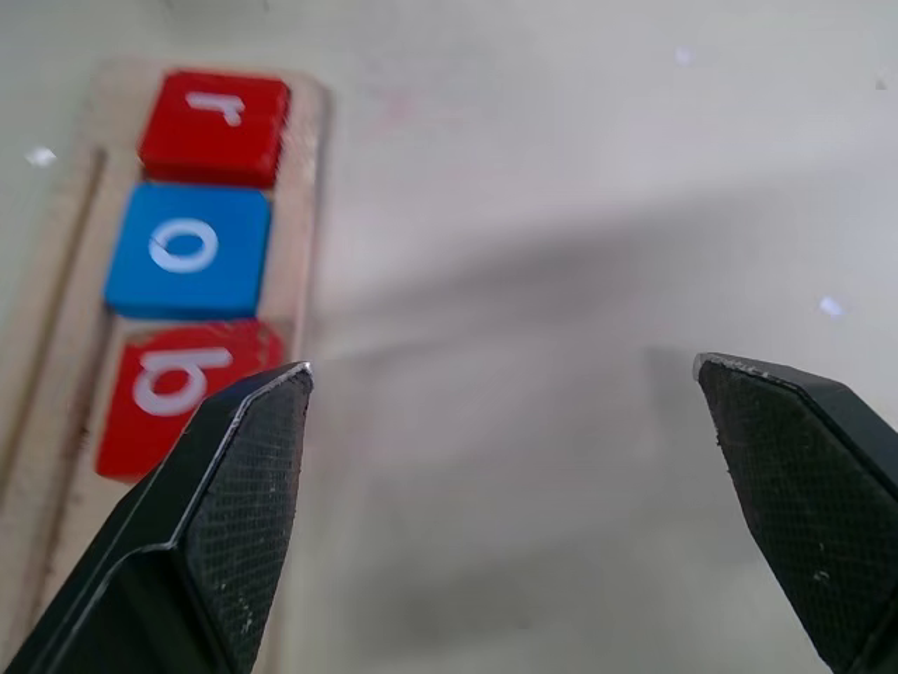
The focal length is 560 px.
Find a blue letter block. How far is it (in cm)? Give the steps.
Location: (188, 260)
Edge pixels: (117, 249), (264, 257)
Size in pixels = sqrt((264 - 117)^2 + (257 - 249)^2) = 147 px
Real size ≈ 3.2 cm
Distance = focal length * real size / size in pixels = 560 * 3.2 / 147 = 12.2 cm
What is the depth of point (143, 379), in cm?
11.0
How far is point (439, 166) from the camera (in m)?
0.146
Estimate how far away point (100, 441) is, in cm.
10.5
